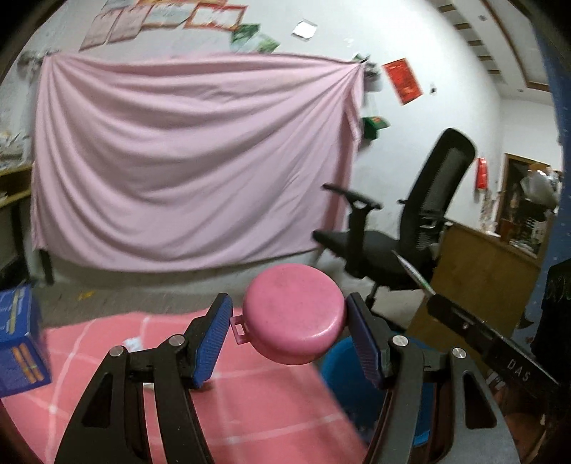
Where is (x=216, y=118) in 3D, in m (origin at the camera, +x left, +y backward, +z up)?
(0.295, -0.785, 0.513)

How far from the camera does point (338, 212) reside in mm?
1133

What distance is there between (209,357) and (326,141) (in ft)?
3.696

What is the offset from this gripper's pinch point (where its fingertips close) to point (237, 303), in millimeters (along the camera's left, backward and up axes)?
(272, -1024, -311)

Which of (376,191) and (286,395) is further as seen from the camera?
(376,191)

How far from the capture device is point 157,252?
874mm

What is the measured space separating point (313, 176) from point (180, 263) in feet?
2.562

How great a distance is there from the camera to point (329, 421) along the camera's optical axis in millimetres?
169

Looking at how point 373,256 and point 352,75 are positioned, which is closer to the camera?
point 373,256

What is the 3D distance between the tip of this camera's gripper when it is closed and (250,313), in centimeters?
3.5

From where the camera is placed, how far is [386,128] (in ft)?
3.679

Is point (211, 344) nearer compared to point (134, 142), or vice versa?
point (211, 344)

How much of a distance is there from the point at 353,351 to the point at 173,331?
0.314 m

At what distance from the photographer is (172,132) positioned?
0.739 metres

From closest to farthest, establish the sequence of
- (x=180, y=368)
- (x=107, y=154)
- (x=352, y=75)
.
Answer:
(x=180, y=368), (x=107, y=154), (x=352, y=75)

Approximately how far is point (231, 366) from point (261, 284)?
0.196 meters

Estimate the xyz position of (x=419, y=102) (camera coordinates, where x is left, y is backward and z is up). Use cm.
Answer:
(-97.5, -114.4, 101.5)

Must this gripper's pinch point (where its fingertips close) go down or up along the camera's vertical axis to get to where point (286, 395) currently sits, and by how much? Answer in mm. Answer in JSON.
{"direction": "down", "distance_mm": 141}

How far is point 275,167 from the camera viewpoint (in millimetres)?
979

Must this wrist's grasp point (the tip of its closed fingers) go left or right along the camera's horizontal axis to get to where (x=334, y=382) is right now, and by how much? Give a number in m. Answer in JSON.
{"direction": "right", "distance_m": 0.090}

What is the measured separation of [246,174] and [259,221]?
0.235 meters

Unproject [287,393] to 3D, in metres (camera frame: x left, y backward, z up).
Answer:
(-0.002, -0.207, -0.175)

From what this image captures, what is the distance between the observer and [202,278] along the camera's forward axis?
107.7 cm

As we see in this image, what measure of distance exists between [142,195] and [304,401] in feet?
3.100

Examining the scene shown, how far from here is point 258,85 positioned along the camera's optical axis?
0.796 m

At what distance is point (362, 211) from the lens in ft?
2.077

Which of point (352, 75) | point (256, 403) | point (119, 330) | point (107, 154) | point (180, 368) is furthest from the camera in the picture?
point (352, 75)
